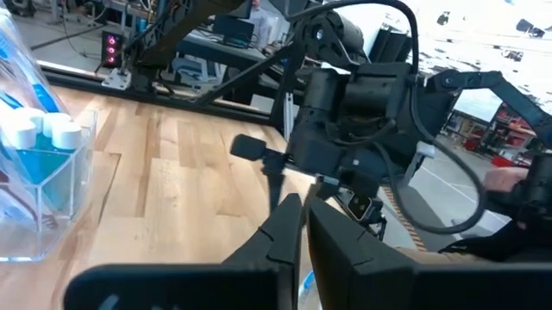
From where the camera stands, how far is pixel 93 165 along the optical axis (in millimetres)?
385

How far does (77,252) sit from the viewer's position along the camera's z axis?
26.4cm

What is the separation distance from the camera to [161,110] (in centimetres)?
64.7

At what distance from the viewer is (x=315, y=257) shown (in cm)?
9.1

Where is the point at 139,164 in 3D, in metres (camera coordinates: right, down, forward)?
(-0.211, 0.011, 0.422)

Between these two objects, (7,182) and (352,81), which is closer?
(7,182)

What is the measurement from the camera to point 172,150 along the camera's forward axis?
0.495 m

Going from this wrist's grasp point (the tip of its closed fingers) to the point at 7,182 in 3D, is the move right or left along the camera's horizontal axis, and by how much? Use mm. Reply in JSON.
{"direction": "left", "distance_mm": 217}

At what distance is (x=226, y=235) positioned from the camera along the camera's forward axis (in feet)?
1.139

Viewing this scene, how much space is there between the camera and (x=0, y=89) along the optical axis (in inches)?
10.63

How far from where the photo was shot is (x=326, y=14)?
12.90 inches

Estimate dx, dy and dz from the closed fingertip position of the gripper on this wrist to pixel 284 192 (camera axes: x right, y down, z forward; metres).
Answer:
(0.000, 0.042, 0.377)

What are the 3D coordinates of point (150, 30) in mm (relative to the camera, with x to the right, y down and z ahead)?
(-270, -268, 584)

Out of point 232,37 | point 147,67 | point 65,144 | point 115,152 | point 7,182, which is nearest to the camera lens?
point 7,182

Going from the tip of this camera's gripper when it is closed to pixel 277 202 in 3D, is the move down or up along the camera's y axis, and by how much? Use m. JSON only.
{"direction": "down", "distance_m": 0.040}

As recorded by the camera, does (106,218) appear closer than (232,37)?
Yes

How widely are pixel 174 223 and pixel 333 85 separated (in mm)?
254

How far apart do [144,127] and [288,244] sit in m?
0.547

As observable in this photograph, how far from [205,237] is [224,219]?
4.4cm

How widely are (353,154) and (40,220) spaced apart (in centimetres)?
30.9

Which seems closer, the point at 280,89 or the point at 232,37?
the point at 280,89

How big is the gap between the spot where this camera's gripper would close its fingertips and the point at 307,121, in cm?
23.6

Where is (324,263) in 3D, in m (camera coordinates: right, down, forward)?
(0.013, 0.031, 0.080)

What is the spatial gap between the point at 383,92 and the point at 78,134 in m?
0.321

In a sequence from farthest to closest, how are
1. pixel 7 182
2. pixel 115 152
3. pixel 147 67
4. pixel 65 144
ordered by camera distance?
pixel 147 67 → pixel 115 152 → pixel 65 144 → pixel 7 182

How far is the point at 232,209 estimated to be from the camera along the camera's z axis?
15.61 inches

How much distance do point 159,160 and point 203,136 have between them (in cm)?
15.0
